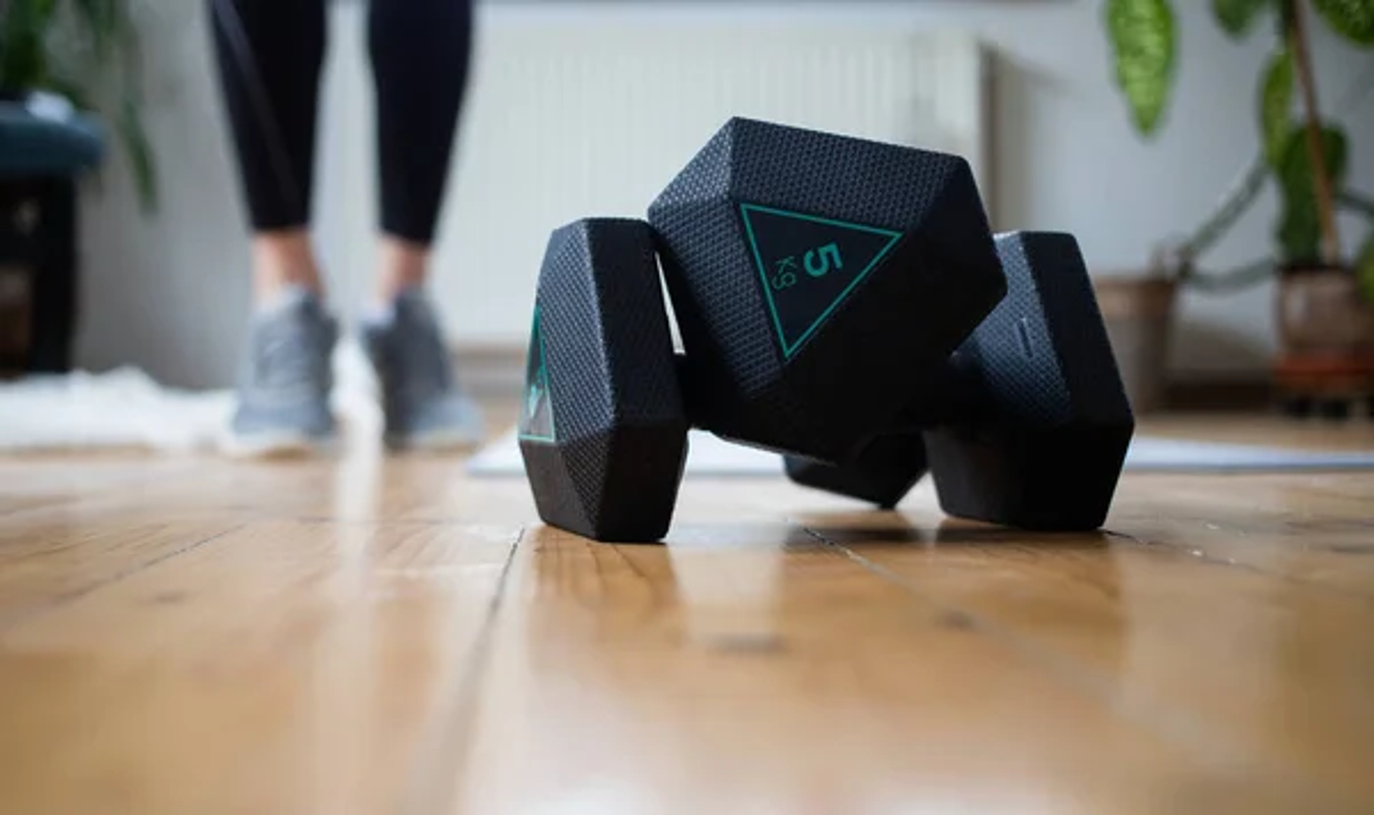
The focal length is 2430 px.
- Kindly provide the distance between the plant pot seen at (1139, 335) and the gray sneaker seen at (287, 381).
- Approx. 1.40 metres.
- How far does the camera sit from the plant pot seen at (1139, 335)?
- Approx. 2.98 metres.
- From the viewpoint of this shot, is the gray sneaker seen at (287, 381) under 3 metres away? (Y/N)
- Y.
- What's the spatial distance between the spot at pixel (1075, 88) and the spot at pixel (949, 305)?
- Approx. 2.26 metres.
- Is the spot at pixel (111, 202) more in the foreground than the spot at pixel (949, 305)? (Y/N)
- N.
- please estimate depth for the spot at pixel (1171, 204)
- Approx. 3.29 metres.
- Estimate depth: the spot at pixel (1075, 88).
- Approx. 3.27 metres.
